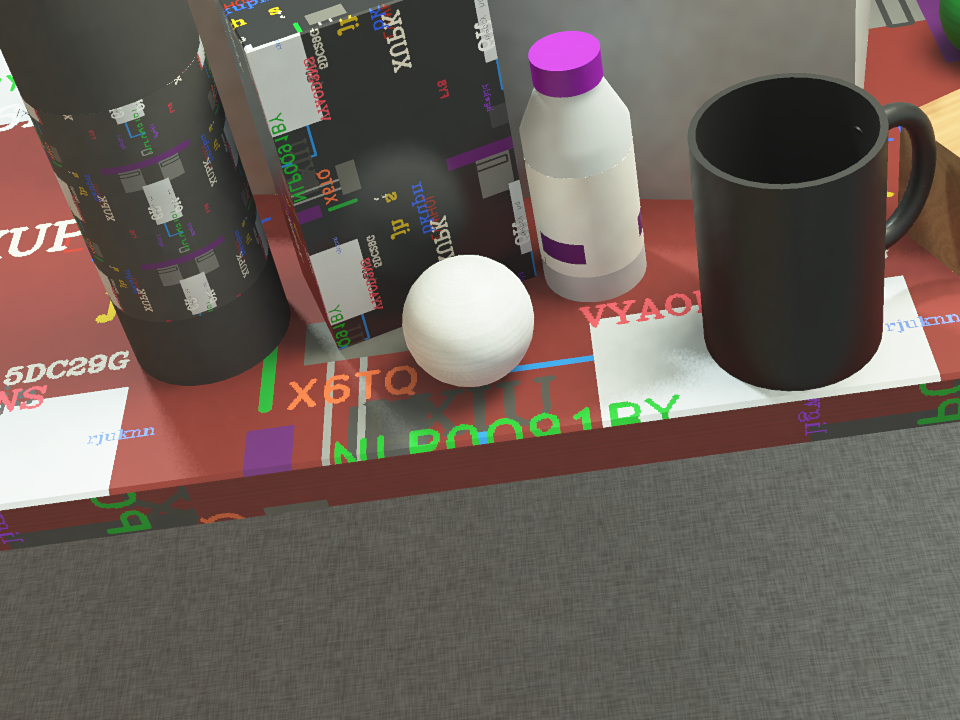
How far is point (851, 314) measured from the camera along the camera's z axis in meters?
0.60

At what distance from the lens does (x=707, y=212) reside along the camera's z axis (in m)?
0.58

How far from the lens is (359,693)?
1.57 m

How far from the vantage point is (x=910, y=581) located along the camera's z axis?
1559mm

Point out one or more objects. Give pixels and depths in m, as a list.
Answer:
- mug [798, 239]: 0.568 m

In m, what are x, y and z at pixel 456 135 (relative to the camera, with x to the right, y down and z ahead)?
(-0.010, -0.096, 0.639)

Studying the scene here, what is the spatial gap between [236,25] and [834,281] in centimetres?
25.7

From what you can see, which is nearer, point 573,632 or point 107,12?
point 107,12

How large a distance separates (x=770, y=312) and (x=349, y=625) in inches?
43.90

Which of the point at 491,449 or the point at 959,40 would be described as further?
the point at 959,40

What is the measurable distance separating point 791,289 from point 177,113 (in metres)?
0.25

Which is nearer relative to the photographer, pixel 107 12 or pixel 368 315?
pixel 107 12

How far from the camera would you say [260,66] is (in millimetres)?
586

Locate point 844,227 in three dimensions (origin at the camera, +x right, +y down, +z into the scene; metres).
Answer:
(0.138, -0.050, 0.569)

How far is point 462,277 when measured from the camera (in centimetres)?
62.4

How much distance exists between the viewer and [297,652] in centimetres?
162.2

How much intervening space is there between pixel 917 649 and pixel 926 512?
0.589 feet

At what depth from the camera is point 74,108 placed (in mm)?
585
